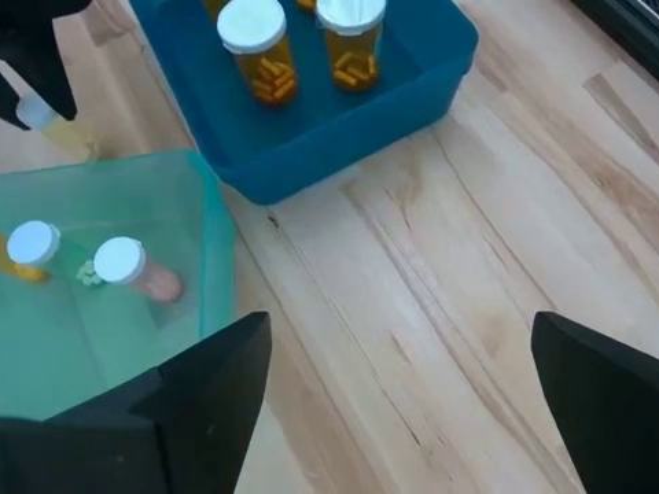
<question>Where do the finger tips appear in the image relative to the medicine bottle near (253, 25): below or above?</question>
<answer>The finger tips appear below the medicine bottle near (253, 25) in the image.</answer>
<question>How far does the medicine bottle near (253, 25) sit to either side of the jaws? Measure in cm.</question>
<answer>I'd say 7.7 cm to the left.</answer>
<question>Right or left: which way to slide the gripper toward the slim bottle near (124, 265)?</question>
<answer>Left, I think.</answer>
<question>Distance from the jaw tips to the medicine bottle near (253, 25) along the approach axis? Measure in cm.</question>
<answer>Around 22.7 cm forward.</answer>
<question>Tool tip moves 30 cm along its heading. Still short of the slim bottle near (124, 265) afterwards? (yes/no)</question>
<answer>no</answer>
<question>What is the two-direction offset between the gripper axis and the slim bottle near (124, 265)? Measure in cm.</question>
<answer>The gripper should go 13.5 cm to the left and 3.5 cm down.</answer>
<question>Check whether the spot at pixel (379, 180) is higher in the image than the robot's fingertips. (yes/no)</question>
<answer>Yes.</answer>
